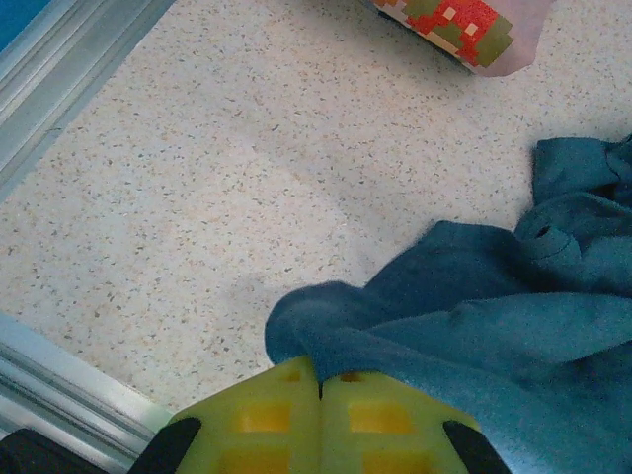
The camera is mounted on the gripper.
1. Am I right that pixel (457, 291) is closer to the camera than pixel (92, 370), or not? Yes or no?
No
2. What's the z-distance of pixel (281, 164) from the camera, in centimeters? Roughly is fine.
32 cm
3. Give an estimate of the distance between pixel (457, 291) and pixel (281, 164). Give it in centimeters. Roughly is fine.
18 cm
4. From this vantage point, how far off is pixel (222, 98), in centimeters? Roughly is fine.
32 cm
5. What's the range from the camera to pixel (403, 272), in centimeters? Roughly is fine.
32 cm
6. Does pixel (232, 220) sit beyond the 20 cm mark from the camera? Yes or no?
Yes
7. Estimate the camera's range to pixel (472, 48). Give it in centimeters. Roughly is fine.
29 cm
8. In the actual world, pixel (92, 370) is how far from pixel (403, 272), in centimeters? Roughly is fine.
25 cm
